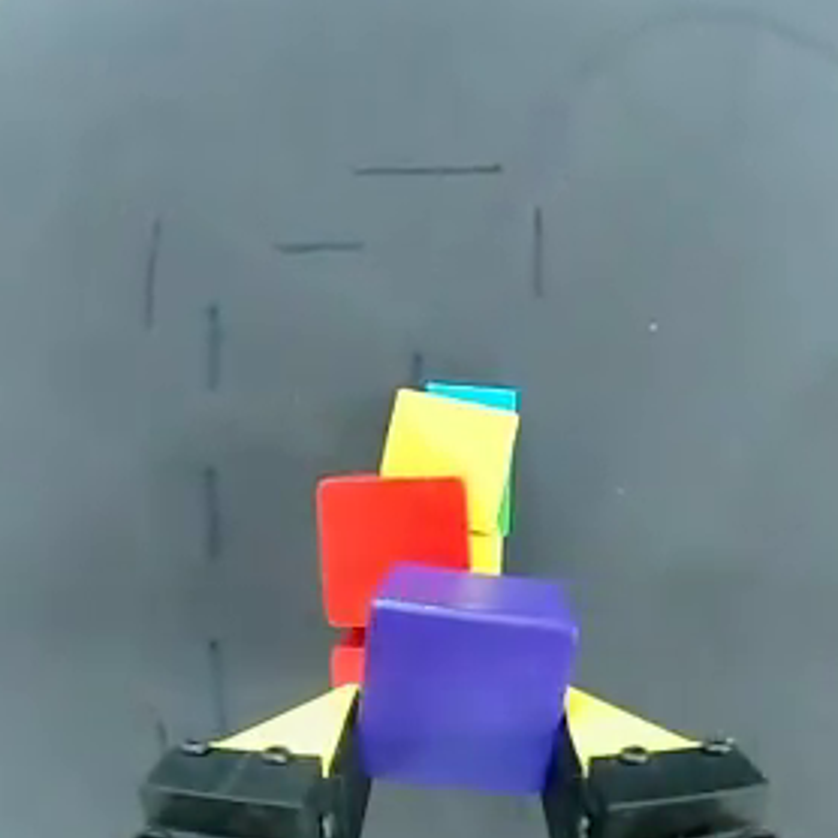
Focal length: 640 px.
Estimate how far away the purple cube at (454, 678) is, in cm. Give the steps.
Actual span ≈ 3.1 cm
Edge pixels: (361, 667), (565, 693)
Span in the image = √((565 - 361)² + (693 - 667)²) = 206 px
Depth = focal length × actual span / span in the image = 640 × 3.1 / 206 = 9.6 cm
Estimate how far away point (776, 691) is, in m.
0.241
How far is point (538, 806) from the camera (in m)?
0.244
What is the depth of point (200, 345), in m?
0.244
